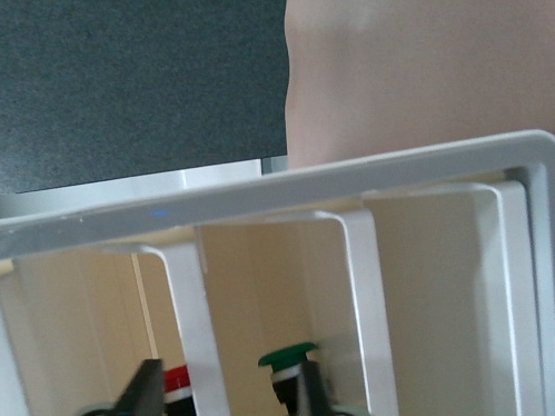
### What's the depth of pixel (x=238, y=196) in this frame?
14.3 centimeters.

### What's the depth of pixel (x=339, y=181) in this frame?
15.2 centimeters.

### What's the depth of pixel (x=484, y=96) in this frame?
22.5 centimeters.

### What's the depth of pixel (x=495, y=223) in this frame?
18.4 centimeters.

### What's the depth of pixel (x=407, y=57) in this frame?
28.8 centimeters.

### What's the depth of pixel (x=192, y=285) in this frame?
14.9 centimeters.

